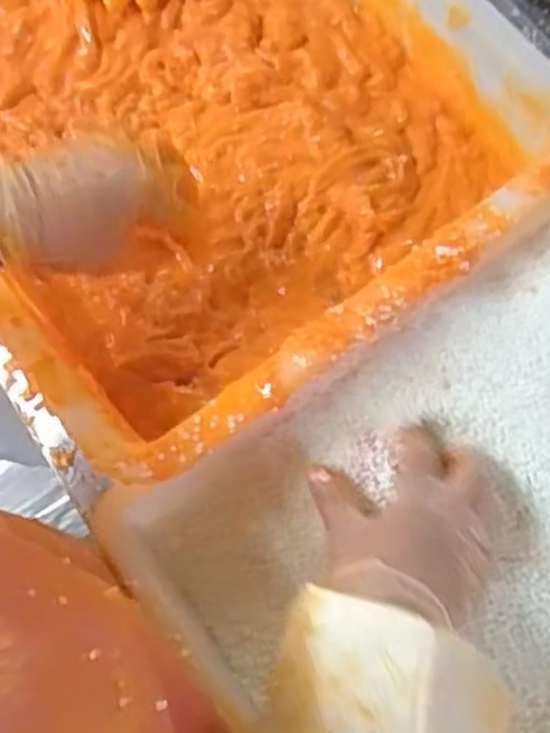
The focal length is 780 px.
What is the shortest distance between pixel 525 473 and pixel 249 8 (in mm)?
407

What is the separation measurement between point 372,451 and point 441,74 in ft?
0.962

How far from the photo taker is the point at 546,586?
47.7cm

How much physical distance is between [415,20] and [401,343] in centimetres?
25.7

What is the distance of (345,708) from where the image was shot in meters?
0.342

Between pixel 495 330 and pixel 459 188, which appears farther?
pixel 459 188

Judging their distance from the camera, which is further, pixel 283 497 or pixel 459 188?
pixel 459 188

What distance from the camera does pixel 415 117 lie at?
58.1 cm

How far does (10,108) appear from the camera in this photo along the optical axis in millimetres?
589

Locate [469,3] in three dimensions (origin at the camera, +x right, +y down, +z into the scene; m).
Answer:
(0.133, -0.245, 0.525)

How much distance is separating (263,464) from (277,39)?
326 mm

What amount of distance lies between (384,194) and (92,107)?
225mm

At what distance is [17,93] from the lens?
23.38 inches

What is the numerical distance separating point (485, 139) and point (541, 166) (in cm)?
11.1

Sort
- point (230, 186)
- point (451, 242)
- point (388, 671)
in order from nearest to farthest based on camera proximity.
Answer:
point (388, 671), point (451, 242), point (230, 186)

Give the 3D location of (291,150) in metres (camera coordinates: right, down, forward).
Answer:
(0.013, -0.154, 0.562)

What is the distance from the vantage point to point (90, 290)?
1.725 ft

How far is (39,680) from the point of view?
24.8 centimetres

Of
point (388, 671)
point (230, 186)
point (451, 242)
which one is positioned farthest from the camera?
point (230, 186)

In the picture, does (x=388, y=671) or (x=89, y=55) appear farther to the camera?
(x=89, y=55)

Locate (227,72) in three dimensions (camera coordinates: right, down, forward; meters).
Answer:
(-0.034, -0.219, 0.590)

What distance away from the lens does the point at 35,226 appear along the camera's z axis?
0.405 metres

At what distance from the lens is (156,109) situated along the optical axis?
1.951 feet
